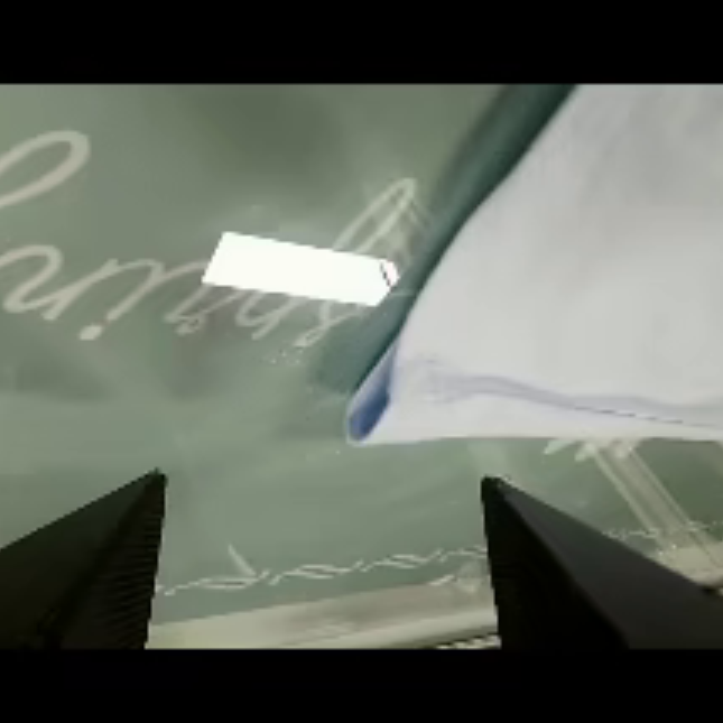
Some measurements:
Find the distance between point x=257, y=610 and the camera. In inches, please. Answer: ~10.7 inches.
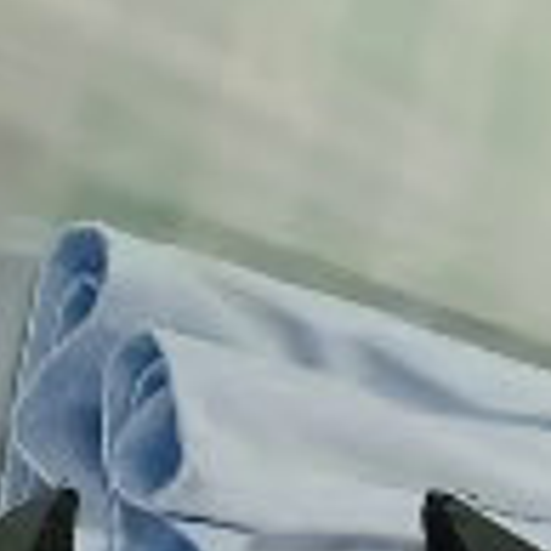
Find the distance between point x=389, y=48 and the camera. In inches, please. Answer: ~15.3 inches.
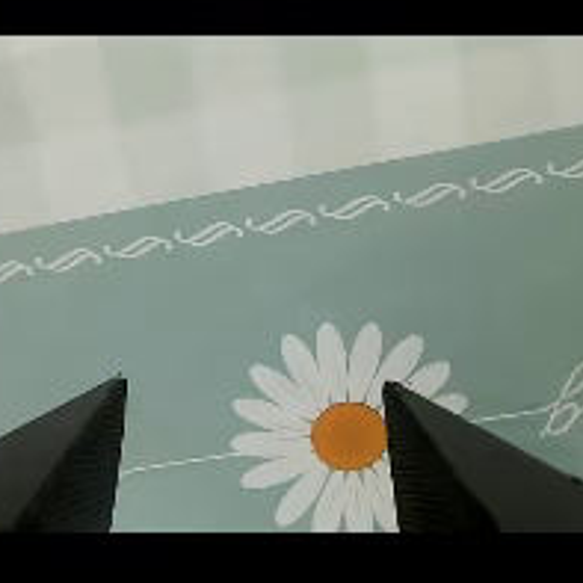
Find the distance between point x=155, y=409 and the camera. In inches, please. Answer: ~14.0 inches.
